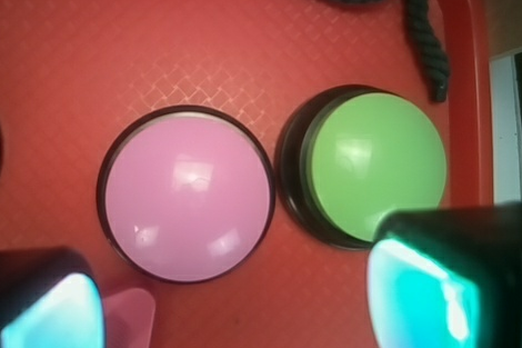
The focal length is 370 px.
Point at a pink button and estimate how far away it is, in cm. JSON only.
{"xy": [187, 196], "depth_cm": 16.1}
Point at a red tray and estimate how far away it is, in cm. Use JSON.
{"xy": [93, 9], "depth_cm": 19.4}
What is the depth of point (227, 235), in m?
0.163
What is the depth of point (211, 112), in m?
0.191
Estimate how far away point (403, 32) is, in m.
0.220
